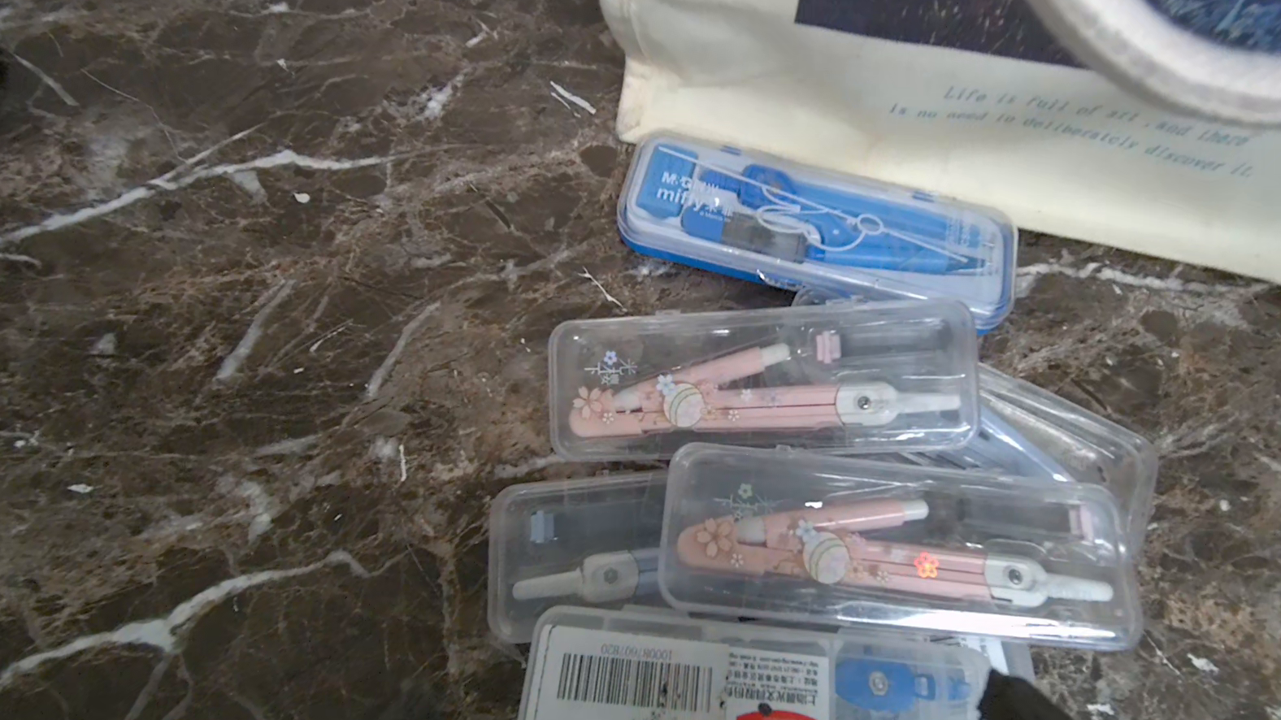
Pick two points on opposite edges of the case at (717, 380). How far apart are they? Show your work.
Real size ≈ 13.9 cm
Edges: (549, 386), (975, 373)
Apparent size = √((975 − 549)² + (386 − 373)²) = 426 px
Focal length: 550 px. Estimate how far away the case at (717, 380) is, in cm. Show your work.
Depth = focal length × real size / apparent size = 550 × 13.9 / 426 = 17.9 cm
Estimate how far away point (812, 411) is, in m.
0.176
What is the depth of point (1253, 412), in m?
0.218
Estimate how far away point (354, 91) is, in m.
0.241
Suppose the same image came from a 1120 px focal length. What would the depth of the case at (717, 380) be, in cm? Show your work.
Depth = focal length × real size / apparent size = 1120 × 13.9 / 426 = 36.5 cm
